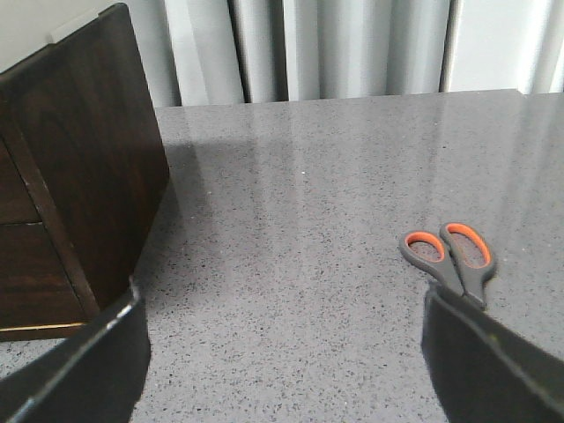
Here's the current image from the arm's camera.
> the scissors less than 60 cm from the end effector fingertips
Yes or no?
yes
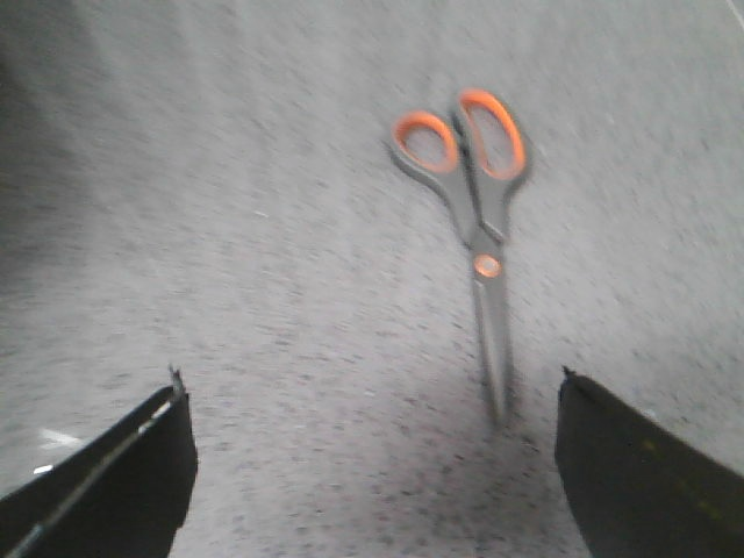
> the scissors less than 30 cm from the end effector fingertips
Yes or no?
yes
